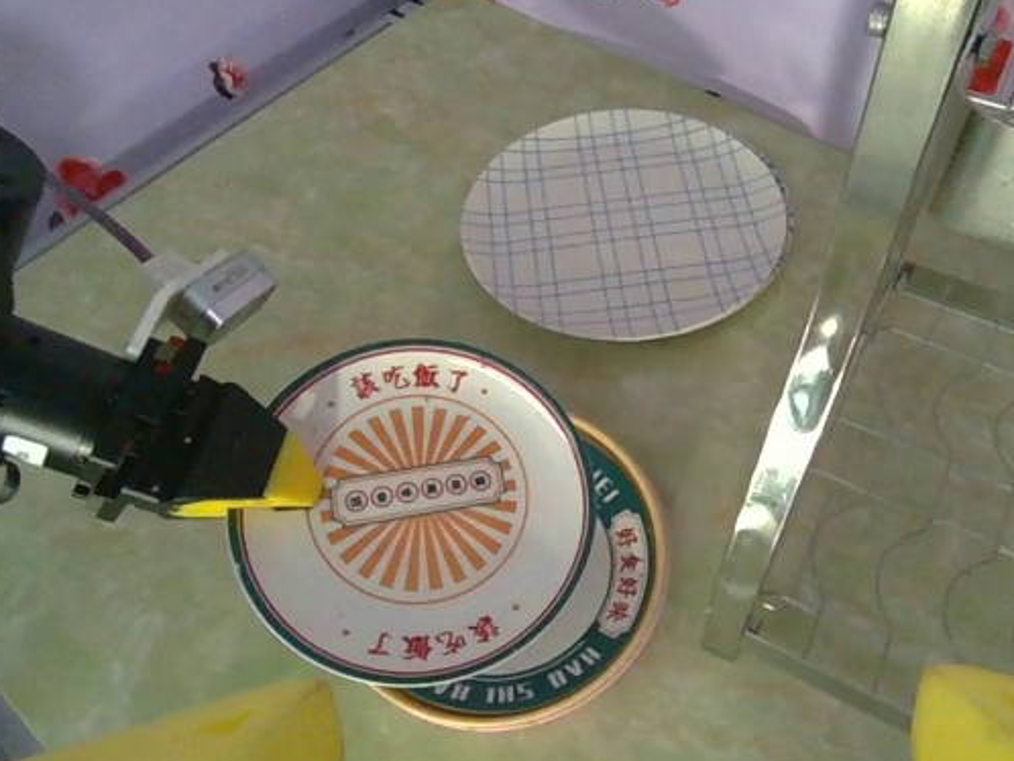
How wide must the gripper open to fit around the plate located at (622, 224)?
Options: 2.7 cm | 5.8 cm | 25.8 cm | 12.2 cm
25.8 cm
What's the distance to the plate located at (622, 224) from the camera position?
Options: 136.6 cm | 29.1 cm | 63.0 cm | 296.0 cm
63.0 cm
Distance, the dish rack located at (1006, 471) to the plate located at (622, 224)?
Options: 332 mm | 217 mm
332 mm
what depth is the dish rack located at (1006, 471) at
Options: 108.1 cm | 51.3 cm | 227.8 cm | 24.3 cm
51.3 cm
